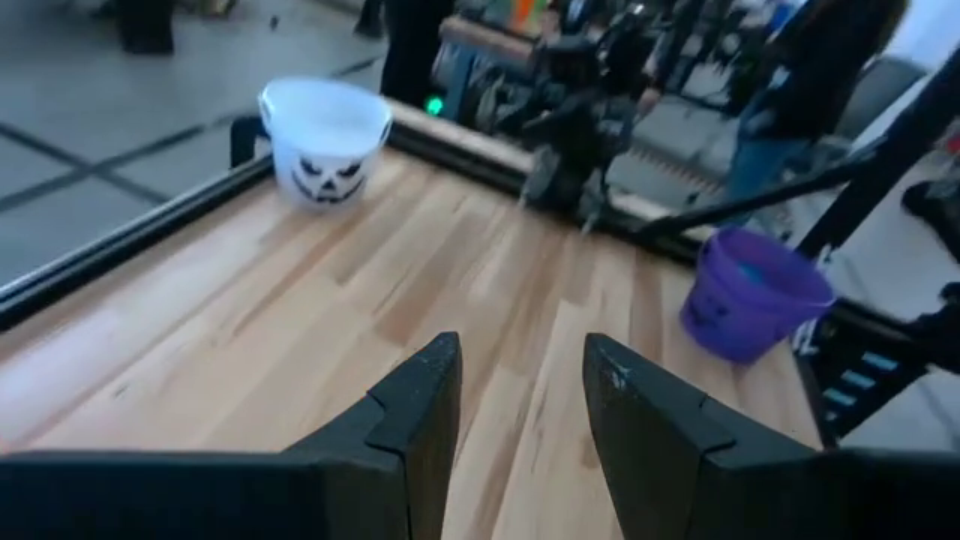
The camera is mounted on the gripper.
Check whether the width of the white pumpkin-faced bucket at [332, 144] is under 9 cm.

no

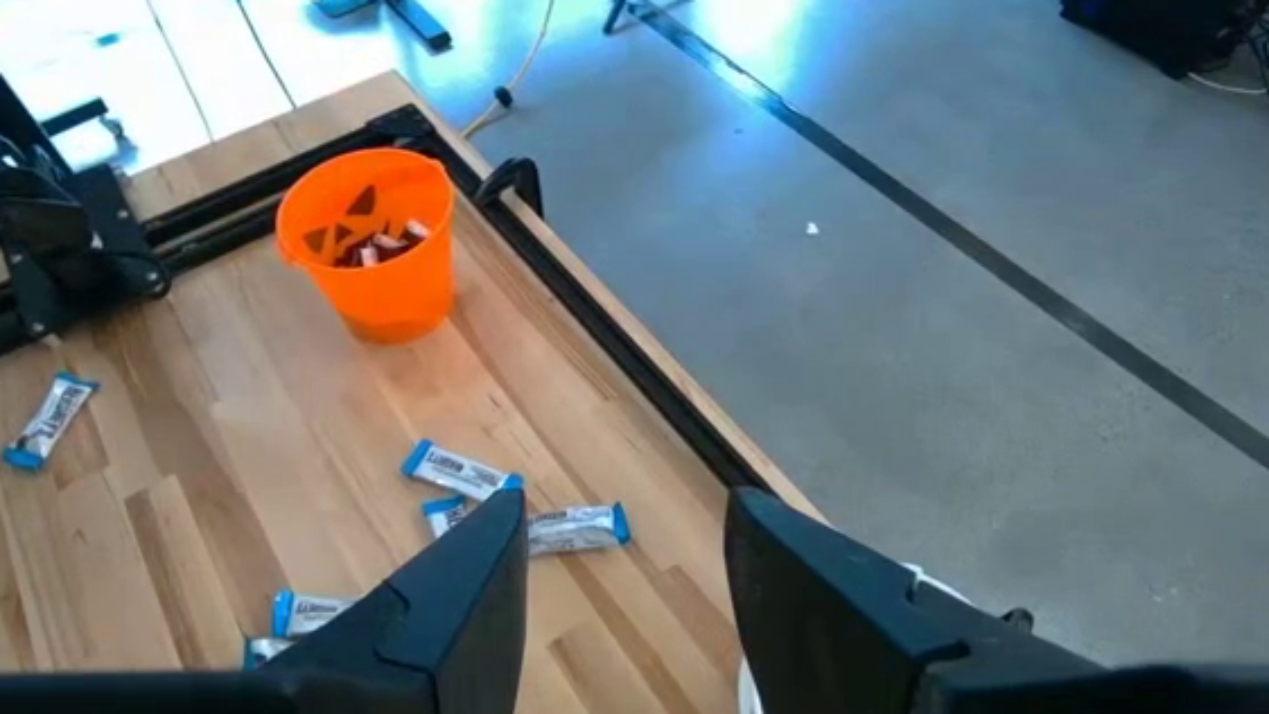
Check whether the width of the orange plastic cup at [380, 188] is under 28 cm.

yes

